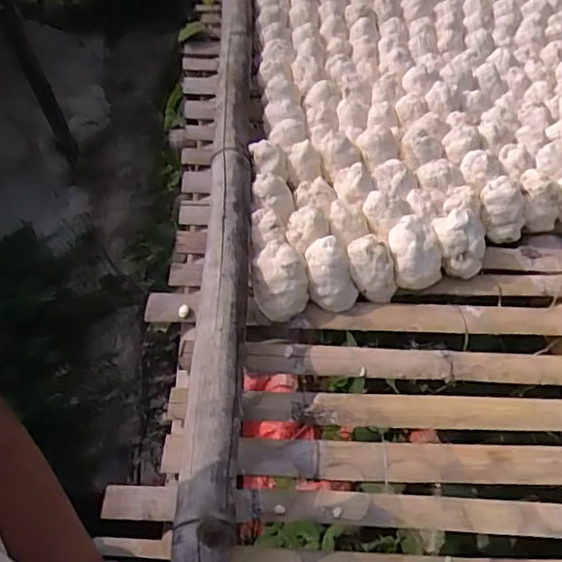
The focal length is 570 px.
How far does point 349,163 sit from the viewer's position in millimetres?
877

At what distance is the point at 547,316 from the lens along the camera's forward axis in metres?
0.815

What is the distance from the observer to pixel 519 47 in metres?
1.102

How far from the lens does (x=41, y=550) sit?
451 mm

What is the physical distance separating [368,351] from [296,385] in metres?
0.106

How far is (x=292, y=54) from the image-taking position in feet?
3.298

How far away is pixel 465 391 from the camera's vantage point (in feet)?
2.458

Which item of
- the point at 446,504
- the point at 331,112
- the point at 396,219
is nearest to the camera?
the point at 446,504

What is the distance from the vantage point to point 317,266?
76.3 cm

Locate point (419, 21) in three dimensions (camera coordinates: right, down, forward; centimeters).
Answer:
(26.4, -49.4, 109.5)

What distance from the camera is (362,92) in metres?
0.979

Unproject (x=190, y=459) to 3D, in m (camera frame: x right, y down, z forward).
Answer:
(-0.091, 0.180, 0.580)

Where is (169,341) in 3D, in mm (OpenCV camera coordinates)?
(-293, 158, 1508)

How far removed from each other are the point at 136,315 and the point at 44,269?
263 mm

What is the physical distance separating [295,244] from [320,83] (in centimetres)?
36.2

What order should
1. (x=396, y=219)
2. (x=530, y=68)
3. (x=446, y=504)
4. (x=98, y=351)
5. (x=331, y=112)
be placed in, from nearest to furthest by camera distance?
(x=446, y=504), (x=396, y=219), (x=331, y=112), (x=530, y=68), (x=98, y=351)

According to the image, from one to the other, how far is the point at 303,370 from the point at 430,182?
14.02 inches

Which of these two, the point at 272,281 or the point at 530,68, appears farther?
the point at 530,68

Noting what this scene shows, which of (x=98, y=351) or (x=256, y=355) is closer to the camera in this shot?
(x=256, y=355)

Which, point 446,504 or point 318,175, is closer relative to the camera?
point 446,504

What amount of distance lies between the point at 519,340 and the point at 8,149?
60.59 inches

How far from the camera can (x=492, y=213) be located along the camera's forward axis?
86.7cm

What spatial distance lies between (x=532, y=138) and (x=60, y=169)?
1.349 meters
